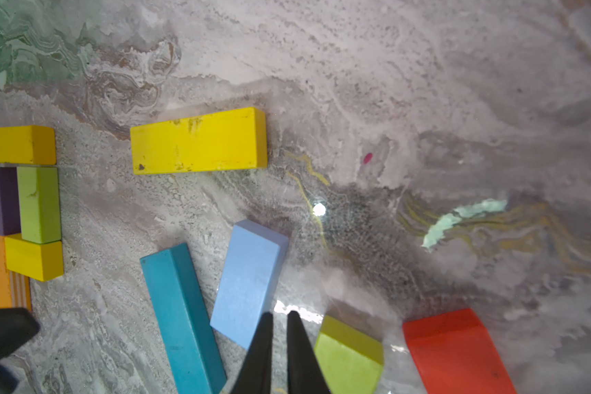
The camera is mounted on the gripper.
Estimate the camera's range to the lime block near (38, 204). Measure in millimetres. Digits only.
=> 192
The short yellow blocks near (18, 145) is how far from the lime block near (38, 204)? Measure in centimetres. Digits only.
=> 5.1
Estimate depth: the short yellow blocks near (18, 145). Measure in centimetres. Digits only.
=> 19.5
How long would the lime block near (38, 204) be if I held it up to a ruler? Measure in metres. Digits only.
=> 0.060
